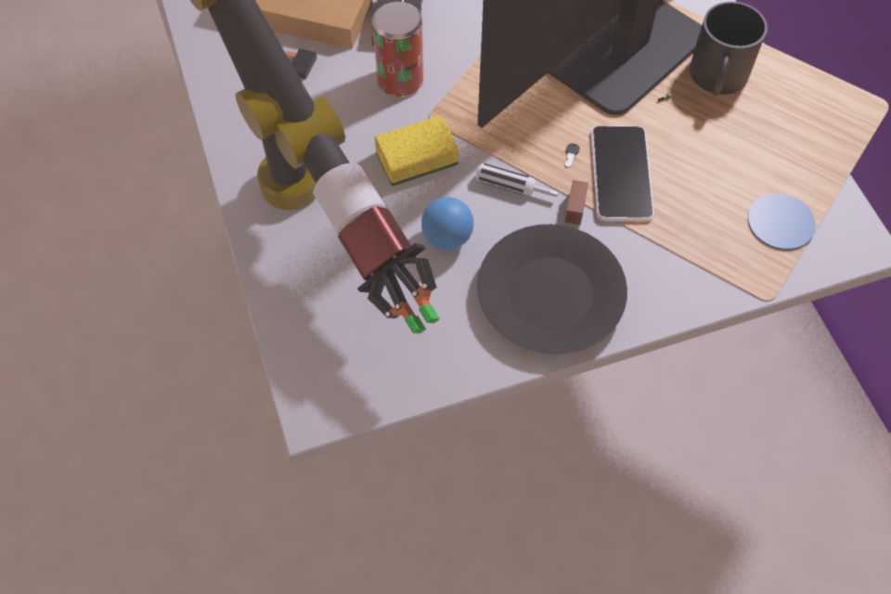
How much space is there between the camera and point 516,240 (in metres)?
1.303

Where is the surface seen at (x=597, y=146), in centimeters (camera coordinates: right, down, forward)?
(20.4, -20.3, 138.4)

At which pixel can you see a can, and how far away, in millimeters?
[398, 48], 1351 millimeters

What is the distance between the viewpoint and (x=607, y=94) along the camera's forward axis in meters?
1.427

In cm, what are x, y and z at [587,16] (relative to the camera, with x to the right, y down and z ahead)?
(18.2, -36.2, 132.5)

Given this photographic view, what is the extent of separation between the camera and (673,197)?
1.353 m

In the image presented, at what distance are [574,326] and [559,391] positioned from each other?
2.761ft

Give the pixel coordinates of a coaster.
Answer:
(781,221)

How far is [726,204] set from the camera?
1.348m

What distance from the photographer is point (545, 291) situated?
128.0 centimetres

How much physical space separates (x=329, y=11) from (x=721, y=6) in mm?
546

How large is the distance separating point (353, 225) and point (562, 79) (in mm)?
440

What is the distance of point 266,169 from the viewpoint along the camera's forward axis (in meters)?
1.334

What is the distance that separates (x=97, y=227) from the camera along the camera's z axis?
7.454ft

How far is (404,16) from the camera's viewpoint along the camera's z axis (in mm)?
1349

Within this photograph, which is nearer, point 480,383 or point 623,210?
point 480,383

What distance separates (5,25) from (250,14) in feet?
5.629

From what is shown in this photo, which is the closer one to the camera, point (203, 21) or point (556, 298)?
point (556, 298)

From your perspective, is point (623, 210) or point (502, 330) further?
point (623, 210)
